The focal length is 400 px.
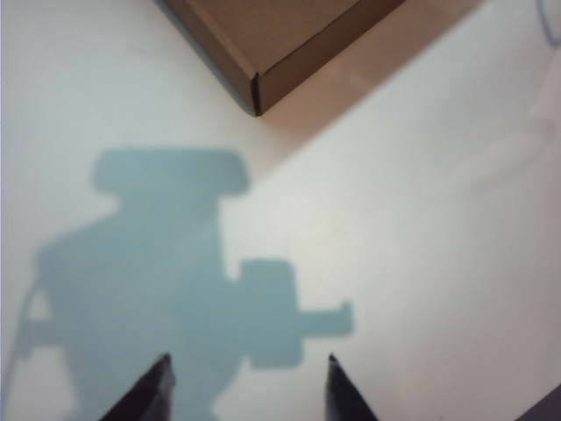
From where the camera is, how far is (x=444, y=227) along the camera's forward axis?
244mm

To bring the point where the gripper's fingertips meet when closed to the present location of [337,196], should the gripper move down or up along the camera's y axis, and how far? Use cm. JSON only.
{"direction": "up", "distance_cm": 4.7}

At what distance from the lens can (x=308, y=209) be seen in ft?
0.787

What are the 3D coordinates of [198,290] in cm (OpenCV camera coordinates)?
(-5.3, 4.7, 23.7)

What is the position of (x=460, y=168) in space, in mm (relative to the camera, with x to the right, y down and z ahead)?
(106, -26, 245)

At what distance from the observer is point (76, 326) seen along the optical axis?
23.3cm

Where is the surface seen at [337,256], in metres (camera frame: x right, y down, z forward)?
(0.030, 0.027, 0.241)

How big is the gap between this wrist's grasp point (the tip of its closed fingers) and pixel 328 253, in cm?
15.0

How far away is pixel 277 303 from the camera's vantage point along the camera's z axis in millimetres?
239

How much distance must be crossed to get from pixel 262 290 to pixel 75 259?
0.110 metres

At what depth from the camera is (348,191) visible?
241 millimetres

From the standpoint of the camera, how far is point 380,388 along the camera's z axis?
0.792 ft

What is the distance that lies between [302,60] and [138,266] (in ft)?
0.486

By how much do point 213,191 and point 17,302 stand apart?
12.9 cm

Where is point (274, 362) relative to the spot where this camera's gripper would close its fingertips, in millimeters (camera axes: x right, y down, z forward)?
(1, 52, 143)

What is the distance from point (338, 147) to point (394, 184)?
4.1cm

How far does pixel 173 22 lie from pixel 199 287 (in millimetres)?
158

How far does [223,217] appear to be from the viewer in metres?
0.238

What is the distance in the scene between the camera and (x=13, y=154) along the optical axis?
9.12 inches

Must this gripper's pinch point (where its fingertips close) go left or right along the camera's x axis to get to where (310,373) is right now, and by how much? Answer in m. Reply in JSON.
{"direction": "right", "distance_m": 0.023}

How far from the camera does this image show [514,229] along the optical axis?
24.6 cm

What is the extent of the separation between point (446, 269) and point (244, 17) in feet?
0.635
